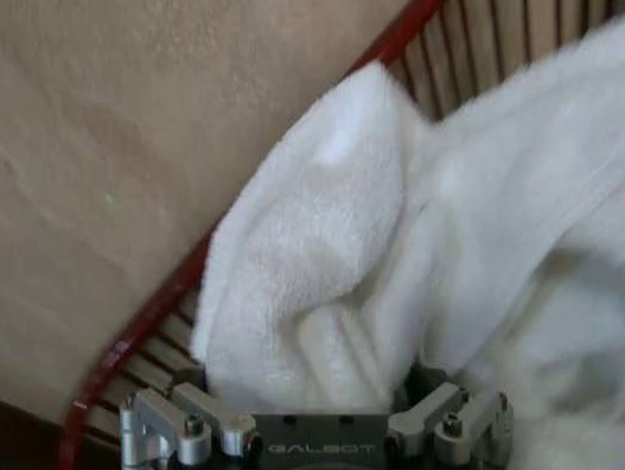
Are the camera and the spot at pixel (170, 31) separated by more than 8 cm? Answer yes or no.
Yes
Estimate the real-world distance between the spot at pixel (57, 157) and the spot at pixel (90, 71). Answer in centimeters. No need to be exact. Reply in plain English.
About 4 cm.
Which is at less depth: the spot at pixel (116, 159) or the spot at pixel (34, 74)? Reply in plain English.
The spot at pixel (34, 74) is the nearer one.
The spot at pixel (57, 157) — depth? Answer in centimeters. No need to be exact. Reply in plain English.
19 cm.
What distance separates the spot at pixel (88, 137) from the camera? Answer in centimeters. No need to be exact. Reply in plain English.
I'd say 19 cm.
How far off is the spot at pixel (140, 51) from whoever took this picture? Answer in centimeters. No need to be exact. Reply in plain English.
Roughly 19 cm.
